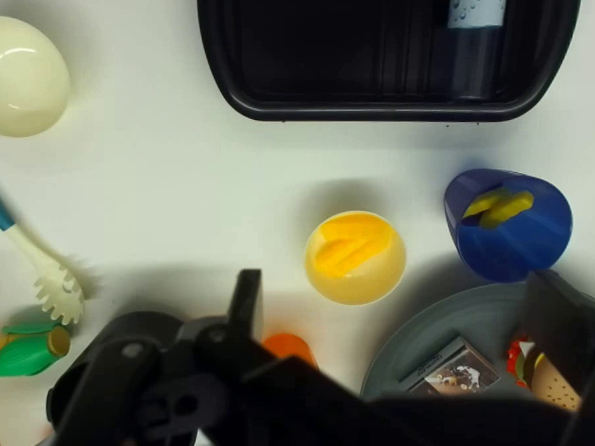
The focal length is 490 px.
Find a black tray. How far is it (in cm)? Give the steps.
Pixel: (322, 109)
Edge pixels: (204, 52), (566, 52)
Size in pixels = 566 − 204 = 362 px
Actual size ≈ 25.1 cm
Depth = focal length × actual size ÷ size in pixels = 490 × 25.1 ÷ 362 = 34.0 cm
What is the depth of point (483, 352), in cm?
45.2
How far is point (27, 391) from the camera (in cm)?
47.5
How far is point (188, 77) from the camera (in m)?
0.37
